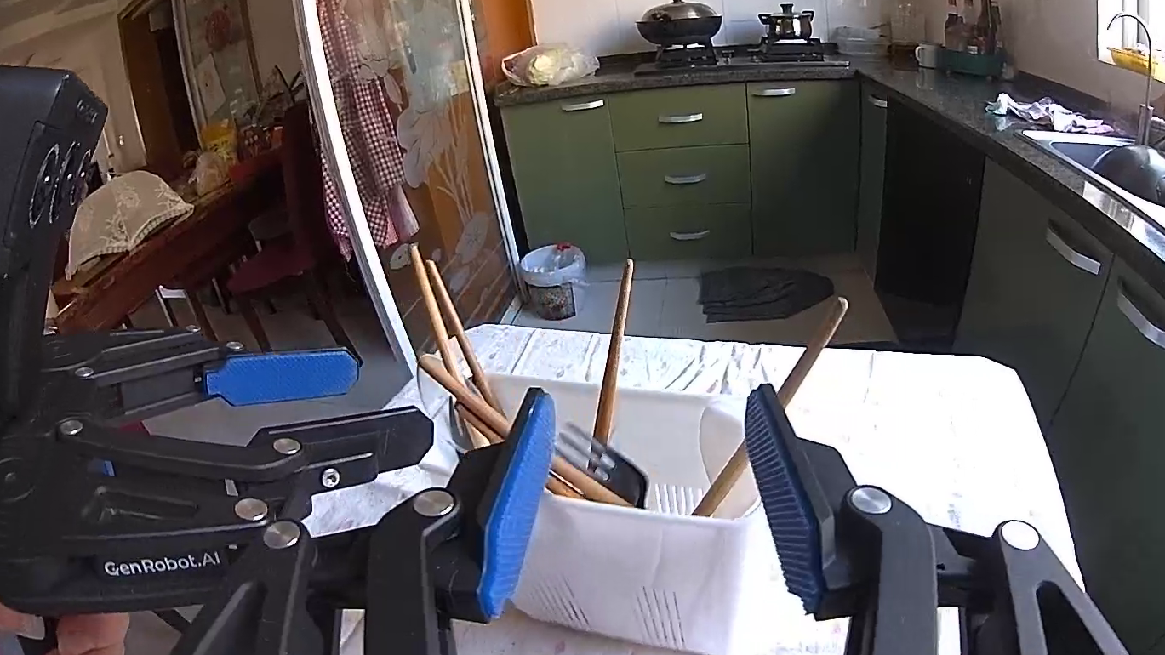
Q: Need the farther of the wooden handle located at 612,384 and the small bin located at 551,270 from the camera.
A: the small bin
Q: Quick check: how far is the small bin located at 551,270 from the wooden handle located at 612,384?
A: around 1758 mm
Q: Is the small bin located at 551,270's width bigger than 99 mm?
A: yes
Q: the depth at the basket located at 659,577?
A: around 187 mm
